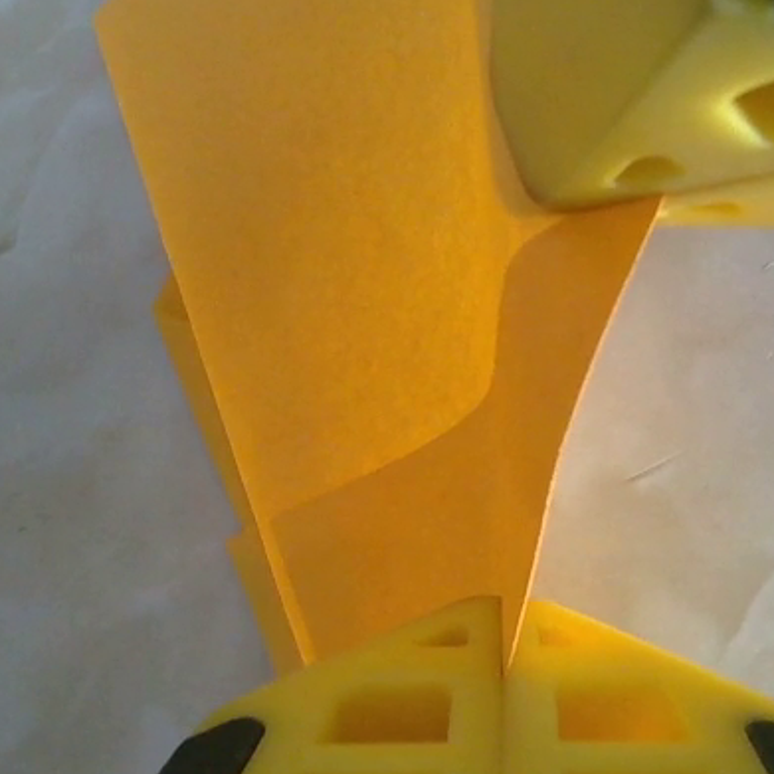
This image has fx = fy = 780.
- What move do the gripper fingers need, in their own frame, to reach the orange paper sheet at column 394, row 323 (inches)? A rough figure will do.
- Left: 1 in, up: 1 in and forward: 2 in
